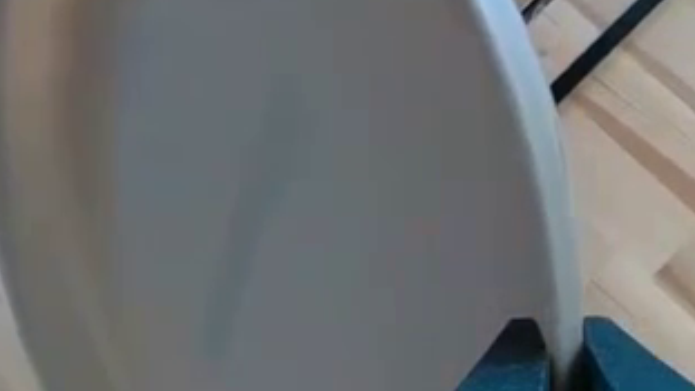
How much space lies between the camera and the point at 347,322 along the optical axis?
0.146 m

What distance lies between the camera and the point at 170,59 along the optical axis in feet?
0.580

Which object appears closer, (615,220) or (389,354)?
(389,354)

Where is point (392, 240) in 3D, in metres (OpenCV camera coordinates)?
(0.009, 0.008, 0.133)

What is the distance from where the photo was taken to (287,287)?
15.9 cm

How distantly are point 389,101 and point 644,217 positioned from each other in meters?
0.288

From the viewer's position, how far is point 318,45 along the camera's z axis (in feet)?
0.458

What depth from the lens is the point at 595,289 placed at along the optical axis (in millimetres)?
367

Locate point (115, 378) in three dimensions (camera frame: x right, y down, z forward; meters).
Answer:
(-0.059, 0.048, 0.202)

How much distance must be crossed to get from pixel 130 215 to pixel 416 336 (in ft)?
0.314

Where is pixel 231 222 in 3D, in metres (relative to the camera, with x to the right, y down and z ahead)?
(-0.025, 0.006, 0.170)

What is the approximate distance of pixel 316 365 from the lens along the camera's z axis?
0.155 m

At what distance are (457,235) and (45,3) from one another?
127mm

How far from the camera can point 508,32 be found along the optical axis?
9.4 centimetres

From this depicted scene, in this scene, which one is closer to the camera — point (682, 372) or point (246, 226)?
point (246, 226)

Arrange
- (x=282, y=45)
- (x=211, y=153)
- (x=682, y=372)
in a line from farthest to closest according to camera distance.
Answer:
(x=682, y=372) > (x=211, y=153) > (x=282, y=45)

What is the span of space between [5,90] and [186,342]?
0.077m

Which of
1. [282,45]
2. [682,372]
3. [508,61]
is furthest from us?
[682,372]

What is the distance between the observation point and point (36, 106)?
202mm

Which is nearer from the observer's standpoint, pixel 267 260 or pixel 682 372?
pixel 267 260

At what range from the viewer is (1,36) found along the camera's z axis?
0.197m

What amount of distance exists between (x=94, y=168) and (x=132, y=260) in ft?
0.084

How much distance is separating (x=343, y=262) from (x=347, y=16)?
1.83 inches
